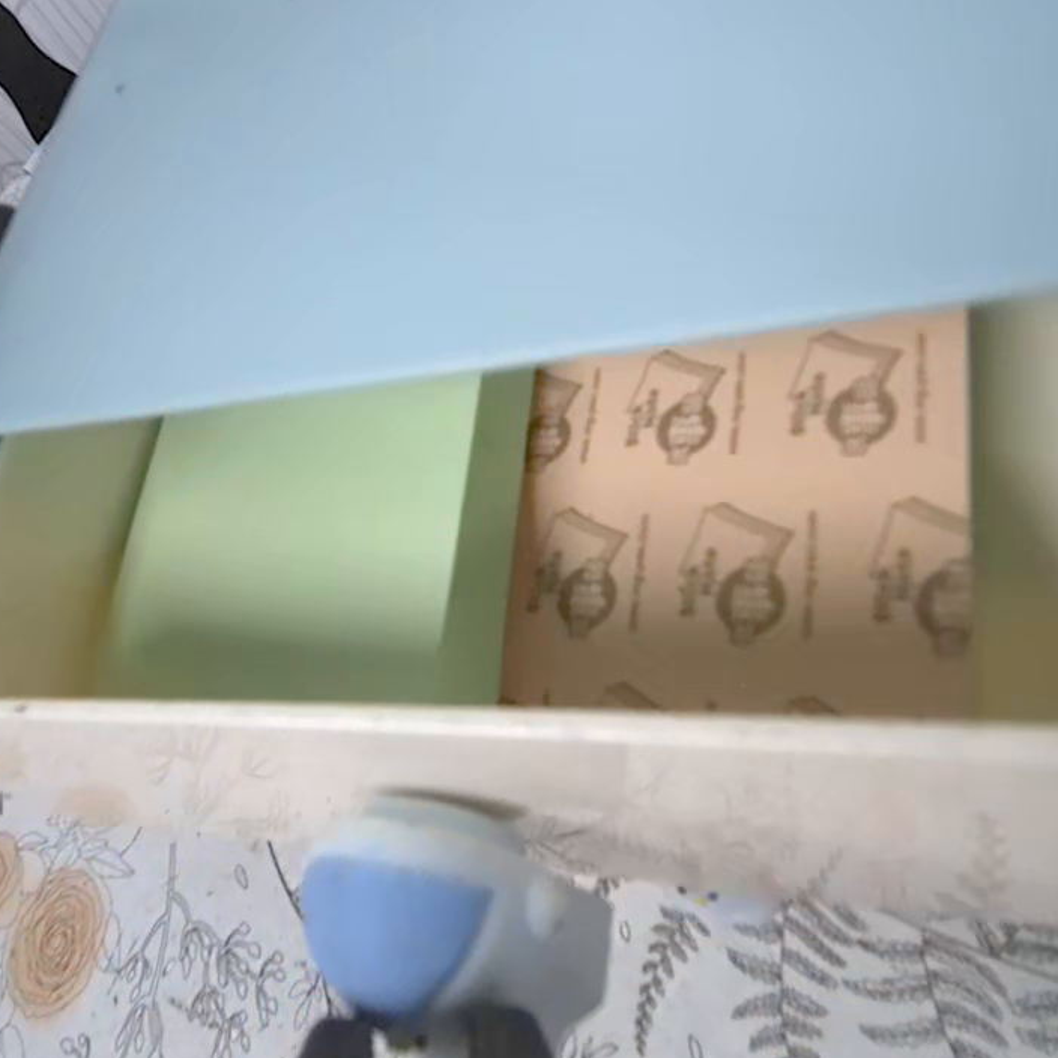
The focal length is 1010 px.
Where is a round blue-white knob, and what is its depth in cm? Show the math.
Location: (405, 932)
Endpoints: (298, 892), (608, 964)
Size in pixels = √((608 - 298)² + (964 - 892)²) = 318 px
True size ≈ 3.3 cm
Distance = focal length · true size / size in pixels = 1010 · 3.3 / 318 = 10.5 cm
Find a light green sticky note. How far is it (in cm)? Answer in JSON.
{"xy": [298, 525], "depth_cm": 14.6}
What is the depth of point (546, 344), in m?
0.100
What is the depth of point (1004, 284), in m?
0.078
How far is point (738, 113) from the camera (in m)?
0.101
